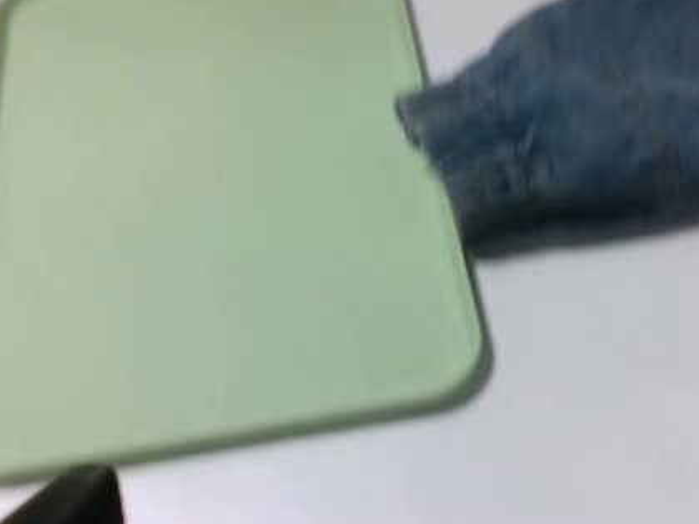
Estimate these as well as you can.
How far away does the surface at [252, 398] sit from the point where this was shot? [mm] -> 485 millimeters
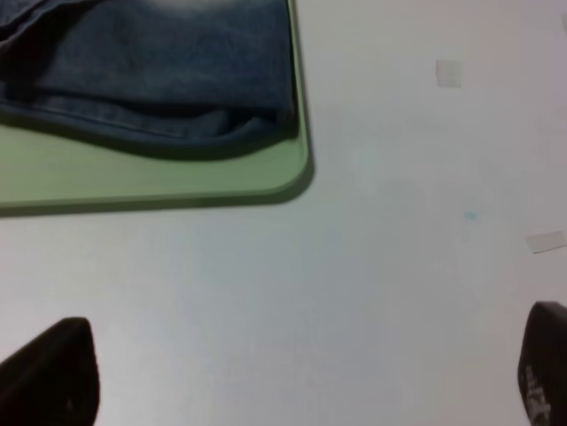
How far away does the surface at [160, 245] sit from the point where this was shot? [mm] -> 367 millimeters
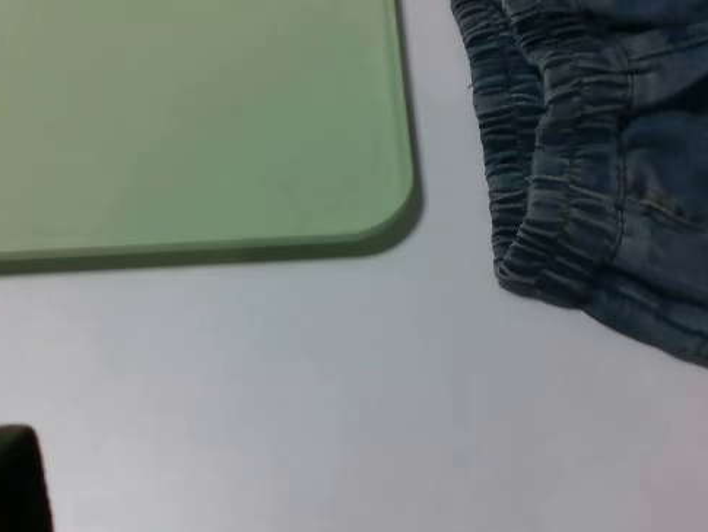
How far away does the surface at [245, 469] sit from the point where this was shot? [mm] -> 339 millimeters
